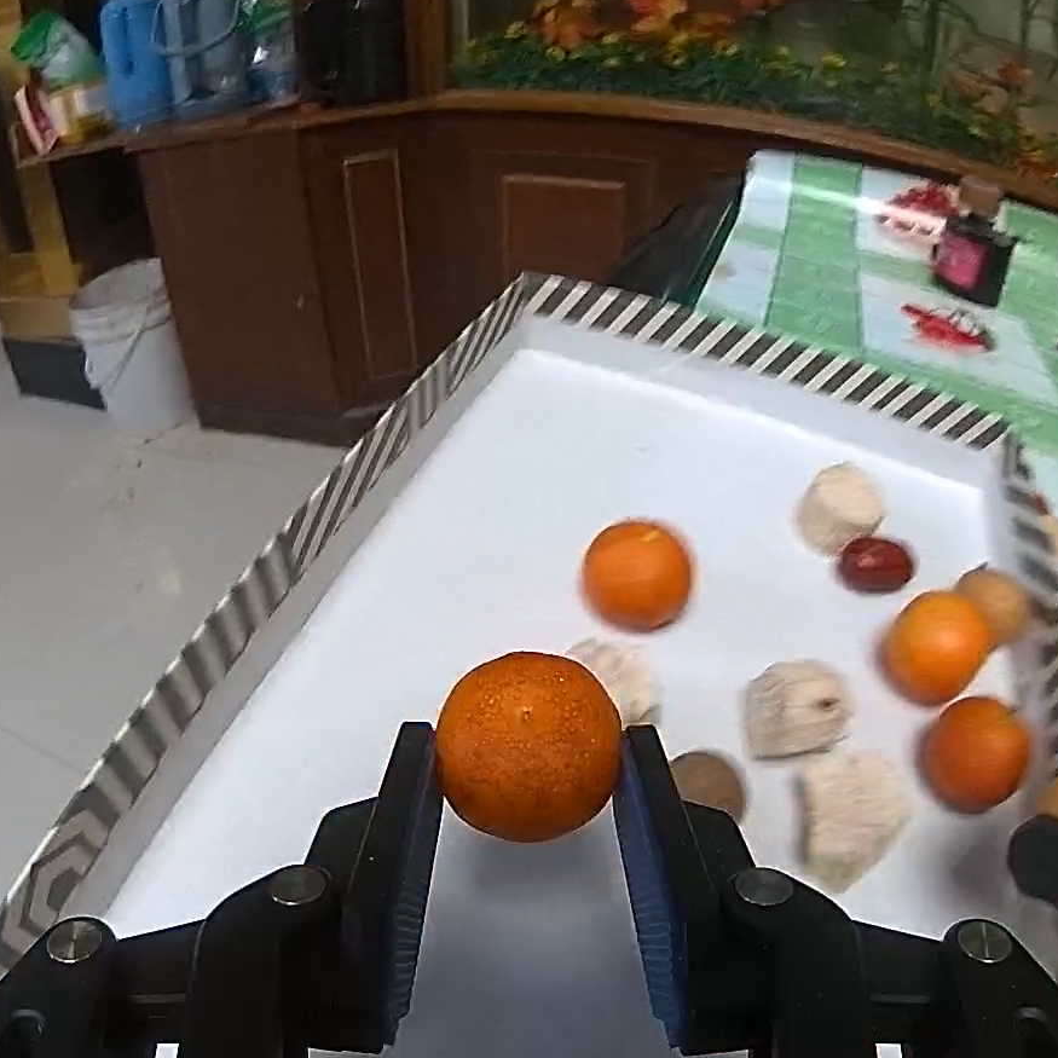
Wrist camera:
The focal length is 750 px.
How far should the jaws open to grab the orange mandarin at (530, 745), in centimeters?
Approx. 2.9 cm.
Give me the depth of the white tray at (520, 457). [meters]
Approx. 0.268 m.
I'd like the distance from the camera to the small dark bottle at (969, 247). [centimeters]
Approx. 42.5 cm.
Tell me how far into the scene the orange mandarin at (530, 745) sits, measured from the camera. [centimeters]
Approx. 10.7 cm.
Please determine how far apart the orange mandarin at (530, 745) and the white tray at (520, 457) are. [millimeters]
Approx. 174 mm.
